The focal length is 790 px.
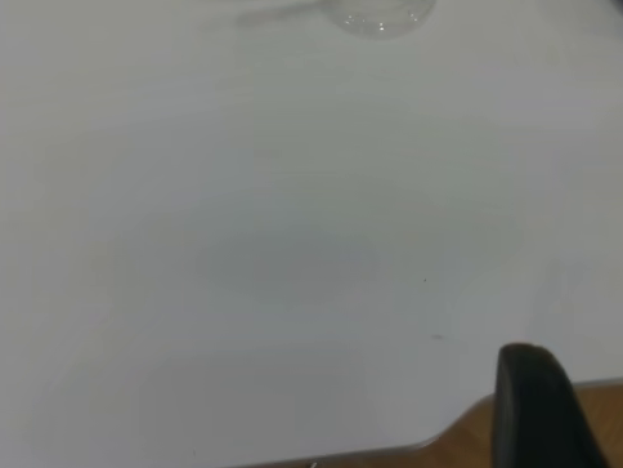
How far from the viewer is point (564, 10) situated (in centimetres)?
57.0

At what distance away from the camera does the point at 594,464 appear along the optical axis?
0.293ft

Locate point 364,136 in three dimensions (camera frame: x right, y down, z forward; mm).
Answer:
(36, -67, 532)

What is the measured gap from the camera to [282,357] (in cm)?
47.4

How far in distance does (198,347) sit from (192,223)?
3.21 inches

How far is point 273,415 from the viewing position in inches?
18.14

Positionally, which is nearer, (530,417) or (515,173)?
(530,417)

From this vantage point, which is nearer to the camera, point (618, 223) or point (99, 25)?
point (618, 223)

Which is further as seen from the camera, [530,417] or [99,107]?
[99,107]

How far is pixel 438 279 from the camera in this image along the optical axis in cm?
49.2

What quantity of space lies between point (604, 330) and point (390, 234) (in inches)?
5.63

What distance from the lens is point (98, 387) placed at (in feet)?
1.54

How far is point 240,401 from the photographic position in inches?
18.29

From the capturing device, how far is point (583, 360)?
0.47 metres

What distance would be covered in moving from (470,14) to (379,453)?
317 mm

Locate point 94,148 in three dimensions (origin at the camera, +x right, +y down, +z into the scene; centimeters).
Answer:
(-14.3, -5.7, 53.1)

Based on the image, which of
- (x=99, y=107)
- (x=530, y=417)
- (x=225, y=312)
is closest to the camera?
(x=530, y=417)

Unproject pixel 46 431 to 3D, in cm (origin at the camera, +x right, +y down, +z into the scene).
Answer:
(-15.0, 11.2, 46.0)

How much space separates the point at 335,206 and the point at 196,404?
150mm

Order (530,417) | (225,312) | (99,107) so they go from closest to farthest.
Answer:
(530,417) < (225,312) < (99,107)

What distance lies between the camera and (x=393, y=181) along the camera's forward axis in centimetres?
51.8

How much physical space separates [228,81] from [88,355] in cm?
20.6

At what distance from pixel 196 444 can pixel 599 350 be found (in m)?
0.24
